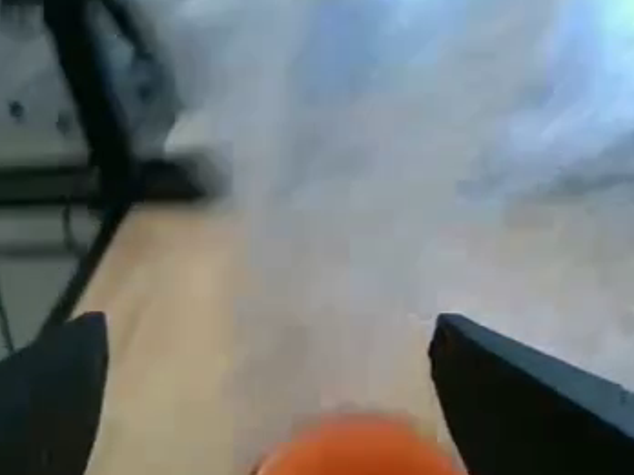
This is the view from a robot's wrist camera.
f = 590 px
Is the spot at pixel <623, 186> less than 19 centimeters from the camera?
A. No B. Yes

A

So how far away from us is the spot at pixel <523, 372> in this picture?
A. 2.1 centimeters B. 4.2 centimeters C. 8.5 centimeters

C

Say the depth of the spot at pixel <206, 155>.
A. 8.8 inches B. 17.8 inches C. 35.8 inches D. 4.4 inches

B

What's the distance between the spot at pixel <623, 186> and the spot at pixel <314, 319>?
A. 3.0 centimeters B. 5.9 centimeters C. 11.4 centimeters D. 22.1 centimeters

D

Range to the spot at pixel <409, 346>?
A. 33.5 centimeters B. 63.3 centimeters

A

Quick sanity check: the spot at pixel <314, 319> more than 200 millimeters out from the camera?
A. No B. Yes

B

